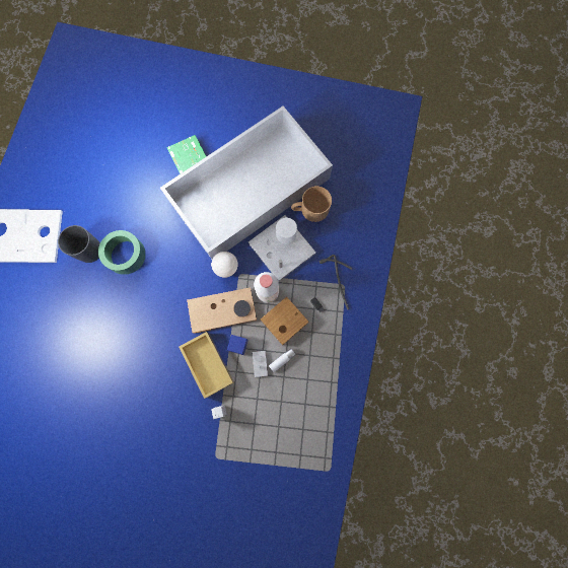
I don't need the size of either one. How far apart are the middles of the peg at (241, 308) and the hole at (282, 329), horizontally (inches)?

~4.6 inches.

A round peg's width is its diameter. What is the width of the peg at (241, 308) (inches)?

~1.7 inches.

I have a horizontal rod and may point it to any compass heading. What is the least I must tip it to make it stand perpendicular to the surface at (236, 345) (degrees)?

~89°.

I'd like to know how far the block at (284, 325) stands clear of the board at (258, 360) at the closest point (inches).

~1.6 inches.

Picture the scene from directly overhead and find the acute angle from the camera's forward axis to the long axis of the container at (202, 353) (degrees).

~29°.

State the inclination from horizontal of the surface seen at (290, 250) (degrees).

~1°.

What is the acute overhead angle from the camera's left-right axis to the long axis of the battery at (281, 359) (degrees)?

~38°.

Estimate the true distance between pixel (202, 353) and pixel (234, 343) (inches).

~3.7 inches.

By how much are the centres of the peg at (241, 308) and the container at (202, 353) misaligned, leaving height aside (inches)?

~6.4 inches.

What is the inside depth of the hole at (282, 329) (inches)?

~0.5 inches.

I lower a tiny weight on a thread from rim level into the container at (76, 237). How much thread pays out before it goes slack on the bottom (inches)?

~3.4 inches.

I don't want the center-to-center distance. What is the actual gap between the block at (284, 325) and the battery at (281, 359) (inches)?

~0.7 inches.

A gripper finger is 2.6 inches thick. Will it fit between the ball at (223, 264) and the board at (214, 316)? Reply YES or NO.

NO.

